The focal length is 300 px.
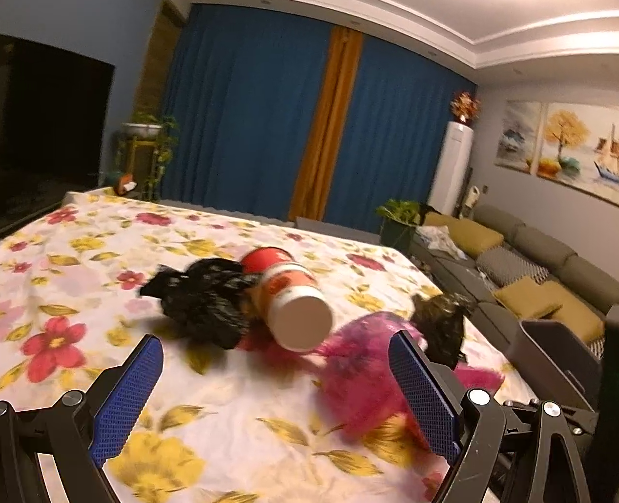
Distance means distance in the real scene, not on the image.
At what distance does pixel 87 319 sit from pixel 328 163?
326.1cm

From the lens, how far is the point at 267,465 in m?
0.16

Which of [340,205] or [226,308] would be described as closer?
[226,308]

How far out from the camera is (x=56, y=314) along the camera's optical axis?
0.700 ft

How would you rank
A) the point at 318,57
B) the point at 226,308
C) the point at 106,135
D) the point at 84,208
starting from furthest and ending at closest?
the point at 318,57 > the point at 106,135 > the point at 84,208 > the point at 226,308

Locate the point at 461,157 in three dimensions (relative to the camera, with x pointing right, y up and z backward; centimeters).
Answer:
(183.1, 110.0, -308.9)

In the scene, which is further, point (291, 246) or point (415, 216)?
point (415, 216)

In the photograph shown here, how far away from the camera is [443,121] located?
3.23 m

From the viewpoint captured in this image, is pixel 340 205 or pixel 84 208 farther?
pixel 340 205

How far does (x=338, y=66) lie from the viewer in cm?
290.2

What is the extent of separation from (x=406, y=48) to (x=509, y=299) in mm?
2998

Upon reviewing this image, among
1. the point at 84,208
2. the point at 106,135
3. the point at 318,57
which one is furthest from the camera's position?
the point at 318,57

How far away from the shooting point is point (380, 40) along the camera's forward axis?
9.275 ft

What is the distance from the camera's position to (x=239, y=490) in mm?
138

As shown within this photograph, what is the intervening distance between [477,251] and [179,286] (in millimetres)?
2731

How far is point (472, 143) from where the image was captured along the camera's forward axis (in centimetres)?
326.0

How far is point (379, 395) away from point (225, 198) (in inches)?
129.24

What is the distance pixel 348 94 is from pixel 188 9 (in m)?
2.16

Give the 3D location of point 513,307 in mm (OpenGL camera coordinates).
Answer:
(1301, -341, -1533)

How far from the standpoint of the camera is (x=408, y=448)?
0.20m

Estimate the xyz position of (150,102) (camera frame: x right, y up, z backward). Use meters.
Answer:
(-1.586, 1.560, -2.462)

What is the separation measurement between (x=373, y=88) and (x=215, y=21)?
198.9 centimetres

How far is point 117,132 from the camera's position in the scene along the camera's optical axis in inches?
74.55
